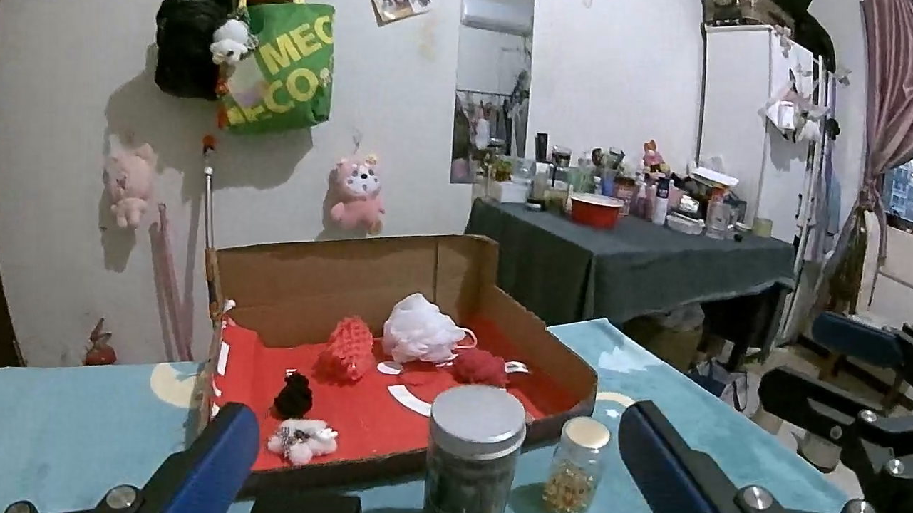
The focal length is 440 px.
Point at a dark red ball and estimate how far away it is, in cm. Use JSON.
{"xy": [480, 368], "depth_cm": 47.2}
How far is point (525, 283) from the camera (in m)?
1.23
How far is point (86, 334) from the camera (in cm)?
119.8
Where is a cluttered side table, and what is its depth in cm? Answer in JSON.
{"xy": [637, 263], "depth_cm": 100.6}
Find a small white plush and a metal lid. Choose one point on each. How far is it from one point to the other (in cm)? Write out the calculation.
Small white plush: at (302, 438), depth ≈ 36.2 cm
Metal lid: at (476, 415), depth ≈ 24.3 cm
Offset in the image plane ≈ 15.8 cm
Depth offset = 36.2 - 24.3 = 11.9 cm
Total distance = √(offset in the image plane² + depth offset²) = √(15.8² + 11.9²) = 19.8 cm
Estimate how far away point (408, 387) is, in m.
0.47
